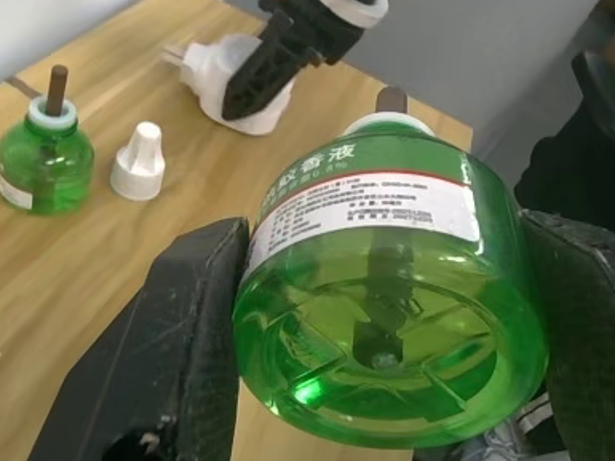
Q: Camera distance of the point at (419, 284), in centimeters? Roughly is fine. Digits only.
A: 8
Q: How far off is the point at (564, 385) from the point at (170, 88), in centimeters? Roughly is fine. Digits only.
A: 40
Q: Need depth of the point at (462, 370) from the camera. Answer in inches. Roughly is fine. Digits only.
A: 3
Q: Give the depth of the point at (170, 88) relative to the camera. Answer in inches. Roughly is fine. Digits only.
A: 17
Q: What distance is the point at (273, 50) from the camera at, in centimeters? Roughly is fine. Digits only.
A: 36
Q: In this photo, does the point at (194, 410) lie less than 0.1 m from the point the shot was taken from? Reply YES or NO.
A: YES
